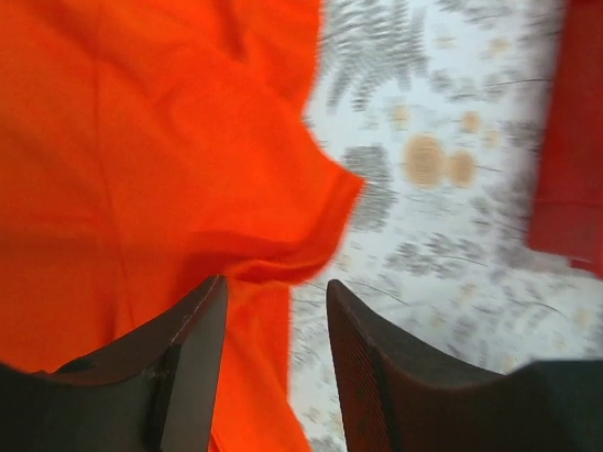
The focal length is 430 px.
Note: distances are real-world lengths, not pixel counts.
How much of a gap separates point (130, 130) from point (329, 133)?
129 mm

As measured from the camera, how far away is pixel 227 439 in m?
0.252

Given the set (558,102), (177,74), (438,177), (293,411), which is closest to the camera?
(177,74)

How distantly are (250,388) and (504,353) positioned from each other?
257mm

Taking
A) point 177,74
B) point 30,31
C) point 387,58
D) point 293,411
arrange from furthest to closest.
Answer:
point 387,58
point 293,411
point 177,74
point 30,31

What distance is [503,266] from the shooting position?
15.26 inches

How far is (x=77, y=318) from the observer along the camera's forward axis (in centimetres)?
21.6

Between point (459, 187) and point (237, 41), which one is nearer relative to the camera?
point (237, 41)

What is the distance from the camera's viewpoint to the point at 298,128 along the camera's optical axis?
256 millimetres

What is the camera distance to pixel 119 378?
61 millimetres

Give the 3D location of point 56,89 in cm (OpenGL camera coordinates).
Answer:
(-11.6, 6.5, -19.9)

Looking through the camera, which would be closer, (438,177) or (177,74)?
(177,74)

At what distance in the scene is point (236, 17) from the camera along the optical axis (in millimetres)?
236

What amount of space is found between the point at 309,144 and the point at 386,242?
102 millimetres

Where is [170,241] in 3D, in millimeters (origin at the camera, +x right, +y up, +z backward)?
(-71, -8, -231)

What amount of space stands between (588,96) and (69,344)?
41.4cm

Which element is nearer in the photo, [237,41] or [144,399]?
[144,399]

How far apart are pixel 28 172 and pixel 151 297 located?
87 mm

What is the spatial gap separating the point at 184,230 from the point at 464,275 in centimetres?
24.2

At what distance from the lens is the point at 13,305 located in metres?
0.202

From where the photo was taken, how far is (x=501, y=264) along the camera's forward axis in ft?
1.266

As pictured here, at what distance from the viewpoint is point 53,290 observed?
8.24 inches

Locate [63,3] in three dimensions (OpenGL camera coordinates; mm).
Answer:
(-111, 104, -195)
